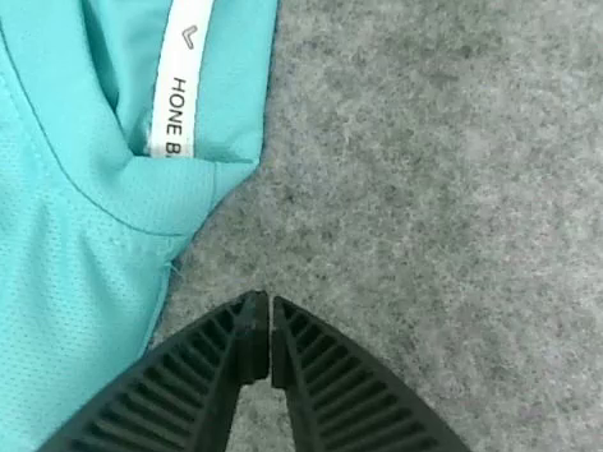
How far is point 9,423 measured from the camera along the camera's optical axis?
12.2 cm

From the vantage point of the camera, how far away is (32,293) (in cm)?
12.4

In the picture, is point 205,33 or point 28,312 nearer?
point 28,312

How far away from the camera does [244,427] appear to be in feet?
0.450

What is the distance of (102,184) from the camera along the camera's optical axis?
127 mm

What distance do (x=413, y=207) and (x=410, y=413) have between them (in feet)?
0.206

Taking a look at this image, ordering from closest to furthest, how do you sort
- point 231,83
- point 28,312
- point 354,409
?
point 354,409, point 28,312, point 231,83

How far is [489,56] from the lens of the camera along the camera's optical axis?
145 mm

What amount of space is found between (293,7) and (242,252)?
0.064m

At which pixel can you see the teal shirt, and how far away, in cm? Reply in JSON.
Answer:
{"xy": [42, 162], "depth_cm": 13.0}

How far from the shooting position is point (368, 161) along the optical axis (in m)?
0.143

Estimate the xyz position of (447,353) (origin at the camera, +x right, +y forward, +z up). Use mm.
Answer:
(35, 139, -31)

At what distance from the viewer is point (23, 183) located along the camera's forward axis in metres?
0.132

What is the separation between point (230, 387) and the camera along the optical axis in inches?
4.23

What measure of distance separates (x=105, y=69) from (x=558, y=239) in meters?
0.119

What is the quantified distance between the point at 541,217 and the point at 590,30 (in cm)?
5.0

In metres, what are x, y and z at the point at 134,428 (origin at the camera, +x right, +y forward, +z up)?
(-0.025, 0.087, -0.030)

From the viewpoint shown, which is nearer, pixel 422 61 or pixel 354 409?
pixel 354 409
